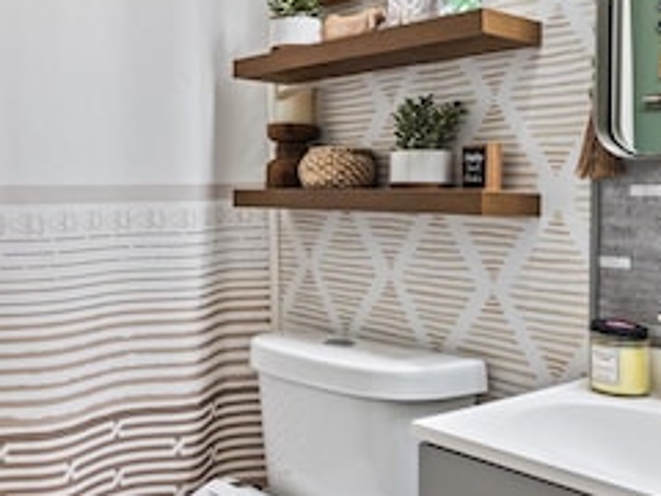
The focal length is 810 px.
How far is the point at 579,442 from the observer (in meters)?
1.19

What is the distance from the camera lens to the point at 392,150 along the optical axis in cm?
162

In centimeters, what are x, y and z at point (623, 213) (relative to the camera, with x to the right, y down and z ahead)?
(42, -6, 131)

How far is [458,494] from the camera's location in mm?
1034

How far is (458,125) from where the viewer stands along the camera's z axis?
151 centimetres

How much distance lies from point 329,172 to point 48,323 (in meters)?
0.62

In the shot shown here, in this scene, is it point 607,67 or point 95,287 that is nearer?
point 607,67

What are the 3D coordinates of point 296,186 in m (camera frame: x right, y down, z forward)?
(-0.08, -0.13, 1.73)

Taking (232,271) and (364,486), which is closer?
(364,486)

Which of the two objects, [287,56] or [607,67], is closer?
[607,67]

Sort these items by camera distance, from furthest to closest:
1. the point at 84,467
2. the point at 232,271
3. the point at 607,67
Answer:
the point at 232,271 → the point at 84,467 → the point at 607,67

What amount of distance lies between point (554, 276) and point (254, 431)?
2.53ft

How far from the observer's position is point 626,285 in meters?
1.31

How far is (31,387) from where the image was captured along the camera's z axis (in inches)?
56.8

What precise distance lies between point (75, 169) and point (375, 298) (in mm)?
644

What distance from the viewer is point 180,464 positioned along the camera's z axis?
5.53ft

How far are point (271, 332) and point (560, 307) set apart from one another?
69 centimetres

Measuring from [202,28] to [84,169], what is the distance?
0.42 meters

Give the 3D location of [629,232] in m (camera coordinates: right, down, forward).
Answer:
(0.43, -0.03, 1.30)

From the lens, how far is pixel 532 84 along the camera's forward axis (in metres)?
1.40

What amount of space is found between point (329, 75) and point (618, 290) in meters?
0.70

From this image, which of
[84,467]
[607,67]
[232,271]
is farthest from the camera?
[232,271]

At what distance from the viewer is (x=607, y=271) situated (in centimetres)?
133
